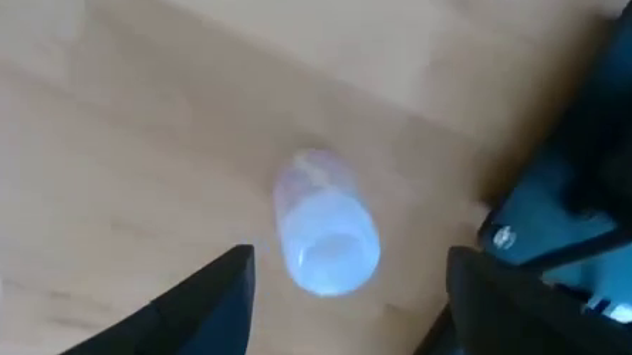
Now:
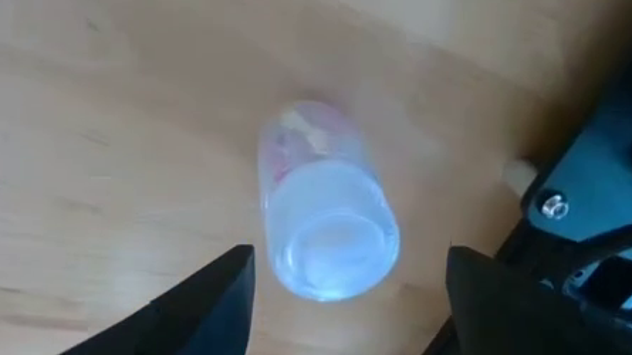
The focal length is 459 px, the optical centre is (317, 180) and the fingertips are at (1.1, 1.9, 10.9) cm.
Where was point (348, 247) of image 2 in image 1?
[342, 258]
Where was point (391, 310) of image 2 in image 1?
[377, 327]
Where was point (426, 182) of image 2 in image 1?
[405, 216]
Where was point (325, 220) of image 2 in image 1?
[326, 237]
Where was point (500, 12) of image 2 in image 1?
[461, 88]
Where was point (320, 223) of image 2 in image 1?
[321, 238]
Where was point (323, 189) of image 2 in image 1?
[326, 211]
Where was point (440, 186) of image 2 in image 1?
[416, 220]
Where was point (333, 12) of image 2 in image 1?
[335, 85]
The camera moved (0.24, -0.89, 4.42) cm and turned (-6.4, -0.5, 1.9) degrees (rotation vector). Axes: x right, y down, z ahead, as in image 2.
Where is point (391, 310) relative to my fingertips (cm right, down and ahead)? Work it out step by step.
Match in image 1: (377, 327)
Lens distortion: small
With the camera's turn undone = (377, 327) rotated by (6.4, 0.5, -1.9) degrees = (383, 270)
Disparity in y = 270 - 310 = -40 px
Pixels from centre = 270 - 180 = 90 px
Depth = (focal length * move down - pixels from centre * move ahead) / disparity = (459 * (-0.89) - 90 * 4.42) / (-40) = (-408.51 - 397.8) / (-40) = -806.31 / (-40) = 20.2 cm
Right of the camera = (x - centre x) * depth / focal length = (391 - 317) * 20.2 / 459 = 3.3 cm
Down from the camera = (y - centre y) * depth / focal length = (310 - 180) * 20.2 / 459 = 5.7 cm
Offset = (right, down, depth) - fingertips = (3.3, 5.7, 20.2) - (1.1, 1.9, 10.9) = (2.2, 3.8, 9.3) cm
Would closing now pinch that exact spot? no
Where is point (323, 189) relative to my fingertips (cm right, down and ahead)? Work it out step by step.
Match in image 1: (326, 211)
Lens distortion: small
With the camera's turn undone = (326, 211) rotated by (6.4, 0.5, -1.9) degrees = (330, 159)
Disparity in y = 159 - 189 = -30 px
Pixels from centre = 159 - 180 = -21 px
Depth = (focal length * move down - pixels from centre * move ahead) / disparity = (459 * (-0.89) - (-21) * 4.42) / (-30) = (-408.51 - (-92.82)) / (-30) = -315.69 / (-30) = 10.5 cm
Right of the camera = (x - centre x) * depth / focal length = (323 - 317) * 10.5 / 459 = 0.1 cm
Down from the camera = (y - centre y) * depth / focal length = (189 - 180) * 10.5 / 459 = 0.2 cm
Offset = (right, down, depth) - fingertips = (0.1, 0.2, 10.5) - (1.1, 1.9, 10.9) = (-1.0, -1.7, -0.4) cm
Would closing now pinch that exact spot? maybe
